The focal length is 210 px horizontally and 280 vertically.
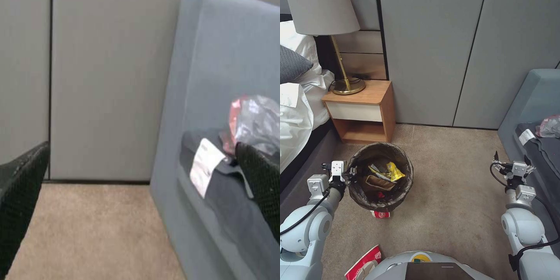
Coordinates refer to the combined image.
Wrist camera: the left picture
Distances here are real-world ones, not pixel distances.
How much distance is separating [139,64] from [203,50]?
0.21 meters

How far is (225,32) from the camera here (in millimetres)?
626

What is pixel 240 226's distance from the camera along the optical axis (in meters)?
0.39

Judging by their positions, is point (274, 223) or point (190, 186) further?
point (190, 186)

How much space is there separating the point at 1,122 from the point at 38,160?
27.56 inches

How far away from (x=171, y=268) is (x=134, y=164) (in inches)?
13.39

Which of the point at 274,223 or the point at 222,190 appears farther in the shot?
the point at 222,190

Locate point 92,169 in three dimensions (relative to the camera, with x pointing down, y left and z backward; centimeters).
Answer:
(8.8, 19.1, -81.7)

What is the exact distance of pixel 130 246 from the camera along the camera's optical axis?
640 mm

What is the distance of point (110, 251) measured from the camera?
60.8 cm

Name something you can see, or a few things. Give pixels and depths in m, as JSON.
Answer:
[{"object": "white tag", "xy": [206, 164], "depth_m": 0.477}]

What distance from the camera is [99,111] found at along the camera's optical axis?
747 mm

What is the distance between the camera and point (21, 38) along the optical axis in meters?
0.60

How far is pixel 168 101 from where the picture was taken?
0.71m

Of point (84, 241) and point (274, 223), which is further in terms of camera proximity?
point (84, 241)

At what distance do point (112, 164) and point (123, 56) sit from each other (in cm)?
31.7

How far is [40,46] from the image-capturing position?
0.63 m

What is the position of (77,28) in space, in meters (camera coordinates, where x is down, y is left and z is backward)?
(-0.257, 0.195, -0.640)
